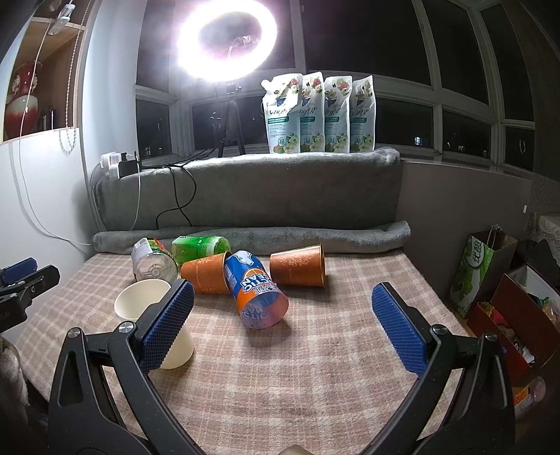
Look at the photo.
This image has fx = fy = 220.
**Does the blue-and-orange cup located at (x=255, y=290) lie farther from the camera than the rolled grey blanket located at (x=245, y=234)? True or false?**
false

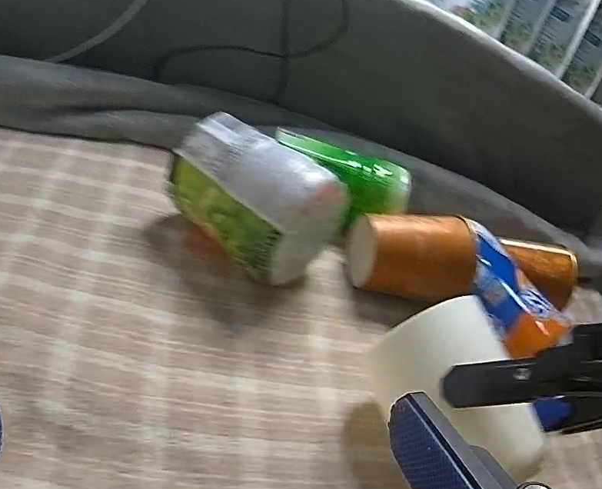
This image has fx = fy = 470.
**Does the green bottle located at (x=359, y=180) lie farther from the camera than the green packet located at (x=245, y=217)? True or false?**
true

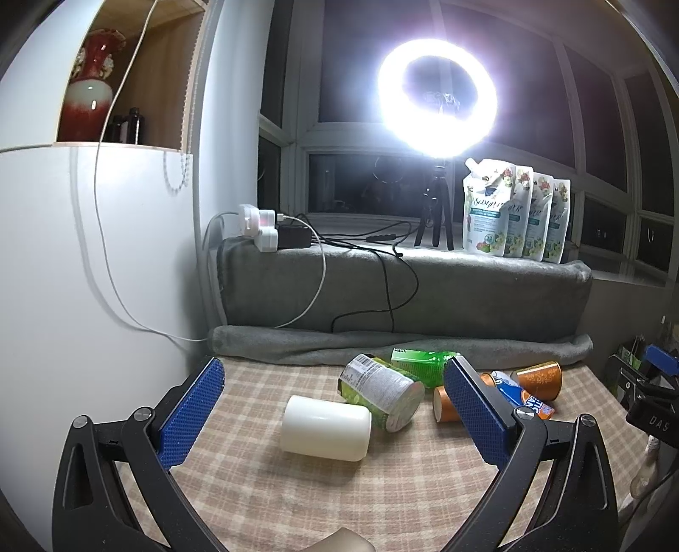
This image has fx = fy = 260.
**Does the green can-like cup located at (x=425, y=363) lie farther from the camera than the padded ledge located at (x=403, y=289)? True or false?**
false

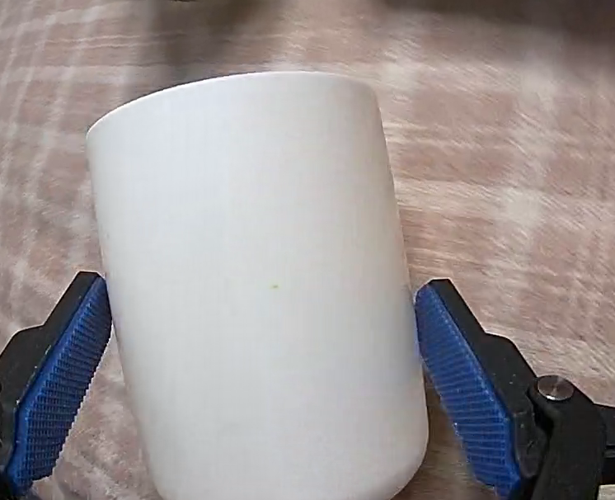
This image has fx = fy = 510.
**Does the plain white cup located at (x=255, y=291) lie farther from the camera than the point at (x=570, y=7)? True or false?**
false

